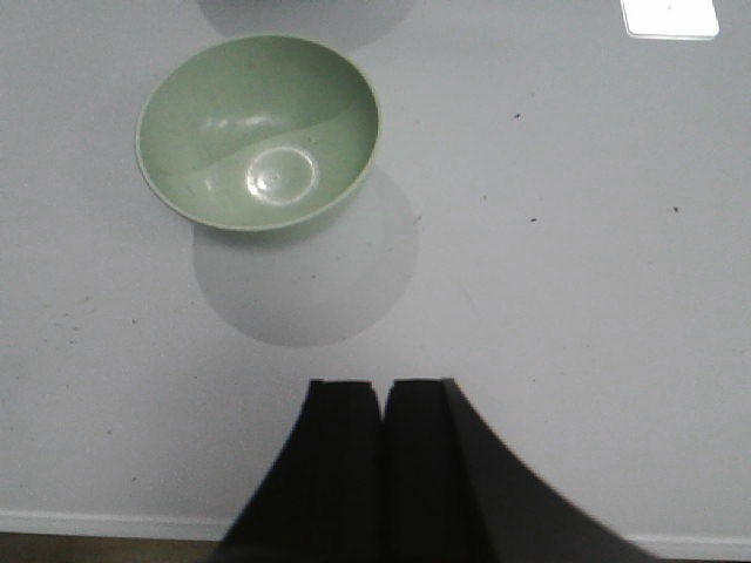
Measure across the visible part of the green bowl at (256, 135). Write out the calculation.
Physical size: about 13.5 cm
Edge pixels: (136, 133), (378, 133)
Size in pixels = 378 - 136 = 242 px
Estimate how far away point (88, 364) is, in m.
0.32
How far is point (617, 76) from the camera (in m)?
0.41
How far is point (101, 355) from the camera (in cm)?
32.4
